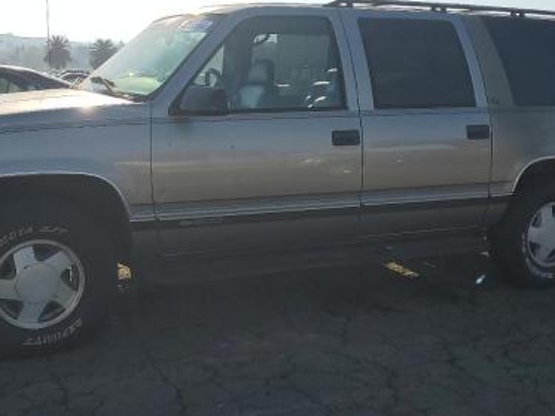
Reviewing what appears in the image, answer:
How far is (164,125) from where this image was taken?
12.8 ft

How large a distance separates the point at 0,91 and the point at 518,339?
22.7 ft

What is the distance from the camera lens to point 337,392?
3.57 m

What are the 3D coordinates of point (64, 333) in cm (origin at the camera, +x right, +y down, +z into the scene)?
(-118, 70, 391)

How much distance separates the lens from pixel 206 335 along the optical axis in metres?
4.30

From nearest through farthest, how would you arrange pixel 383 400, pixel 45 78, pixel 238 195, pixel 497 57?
pixel 383 400
pixel 238 195
pixel 497 57
pixel 45 78

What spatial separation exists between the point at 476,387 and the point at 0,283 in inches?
101

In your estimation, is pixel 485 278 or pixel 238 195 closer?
pixel 238 195

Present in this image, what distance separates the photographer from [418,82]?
15.3 ft

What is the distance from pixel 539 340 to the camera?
14.3ft

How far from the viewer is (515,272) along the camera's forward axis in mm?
5263

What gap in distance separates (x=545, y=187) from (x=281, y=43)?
2261 millimetres

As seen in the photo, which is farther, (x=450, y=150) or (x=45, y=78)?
(x=45, y=78)

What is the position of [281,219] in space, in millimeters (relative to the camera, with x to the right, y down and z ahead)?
(26, 67, 4300)

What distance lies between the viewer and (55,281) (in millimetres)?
3872

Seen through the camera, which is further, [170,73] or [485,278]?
[485,278]

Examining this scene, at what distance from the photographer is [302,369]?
3840 millimetres

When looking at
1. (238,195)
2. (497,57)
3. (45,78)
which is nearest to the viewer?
(238,195)

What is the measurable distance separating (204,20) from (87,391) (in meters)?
2.28

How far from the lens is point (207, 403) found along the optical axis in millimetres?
3421

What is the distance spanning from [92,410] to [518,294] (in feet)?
10.8

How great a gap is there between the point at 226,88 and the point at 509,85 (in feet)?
6.84

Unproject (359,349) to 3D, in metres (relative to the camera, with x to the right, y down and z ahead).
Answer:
(0.47, 0.82, 4.13)
